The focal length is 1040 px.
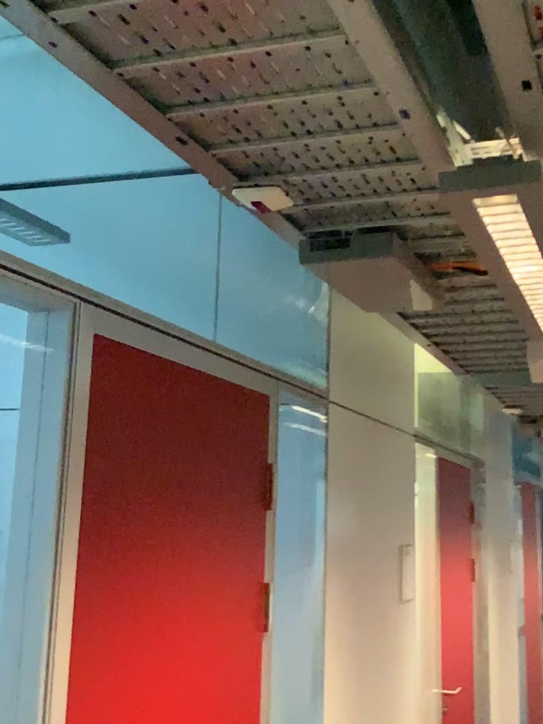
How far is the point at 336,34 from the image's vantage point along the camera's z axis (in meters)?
1.21

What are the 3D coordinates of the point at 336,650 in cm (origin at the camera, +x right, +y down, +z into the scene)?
(20, 90, 331)

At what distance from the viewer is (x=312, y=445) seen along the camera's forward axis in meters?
3.16

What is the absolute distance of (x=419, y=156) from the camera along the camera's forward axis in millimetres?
1584

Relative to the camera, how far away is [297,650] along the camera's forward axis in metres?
2.97

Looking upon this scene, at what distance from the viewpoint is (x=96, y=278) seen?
3.60 m

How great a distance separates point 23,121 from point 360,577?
202cm

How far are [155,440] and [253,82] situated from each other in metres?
0.96

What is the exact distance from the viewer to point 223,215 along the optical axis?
351cm

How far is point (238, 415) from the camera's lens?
2.58 m

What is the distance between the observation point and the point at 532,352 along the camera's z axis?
2.93 metres

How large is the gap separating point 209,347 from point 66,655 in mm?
824

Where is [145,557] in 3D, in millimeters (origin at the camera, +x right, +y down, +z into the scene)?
(-243, 377, 2056)

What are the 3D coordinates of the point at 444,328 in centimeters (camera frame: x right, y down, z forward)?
(51, -10, 304)

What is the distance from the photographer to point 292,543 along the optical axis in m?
2.96
